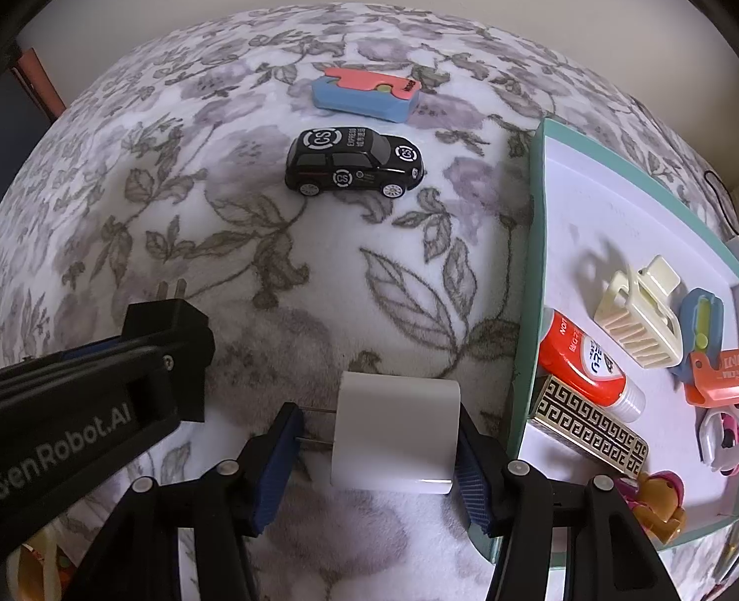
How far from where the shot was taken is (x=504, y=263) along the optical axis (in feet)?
0.470

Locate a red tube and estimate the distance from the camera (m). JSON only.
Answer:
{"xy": [582, 360], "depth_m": 0.102}

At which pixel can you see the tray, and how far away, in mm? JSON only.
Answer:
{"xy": [538, 256], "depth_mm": 119}

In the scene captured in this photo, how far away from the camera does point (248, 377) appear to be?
125mm

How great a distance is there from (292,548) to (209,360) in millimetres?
92

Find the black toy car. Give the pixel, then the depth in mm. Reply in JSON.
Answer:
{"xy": [353, 162], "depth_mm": 139}

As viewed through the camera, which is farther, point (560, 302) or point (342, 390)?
point (560, 302)

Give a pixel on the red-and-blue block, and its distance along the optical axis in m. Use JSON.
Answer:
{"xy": [366, 94], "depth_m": 0.166}

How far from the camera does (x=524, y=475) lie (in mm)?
65

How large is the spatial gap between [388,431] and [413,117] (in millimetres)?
190

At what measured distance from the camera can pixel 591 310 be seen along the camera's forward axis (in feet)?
0.430

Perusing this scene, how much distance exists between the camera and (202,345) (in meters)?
0.115

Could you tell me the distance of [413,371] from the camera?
0.414 ft

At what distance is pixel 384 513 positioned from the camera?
105mm

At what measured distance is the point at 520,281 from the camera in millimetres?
140

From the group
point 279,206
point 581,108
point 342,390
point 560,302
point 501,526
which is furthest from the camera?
point 581,108

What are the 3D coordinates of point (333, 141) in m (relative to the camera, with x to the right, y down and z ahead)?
(-0.017, -0.079, 0.137)

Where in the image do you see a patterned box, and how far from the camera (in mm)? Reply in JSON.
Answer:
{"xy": [590, 425], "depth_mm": 97}

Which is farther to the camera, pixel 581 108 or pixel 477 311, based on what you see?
pixel 581 108

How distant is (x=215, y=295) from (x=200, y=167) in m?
0.101

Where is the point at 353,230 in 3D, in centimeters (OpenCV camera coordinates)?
(-0.8, -3.5, 15.0)

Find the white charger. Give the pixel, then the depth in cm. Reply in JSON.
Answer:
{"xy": [396, 437], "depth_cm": 9.3}

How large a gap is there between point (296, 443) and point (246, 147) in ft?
0.591
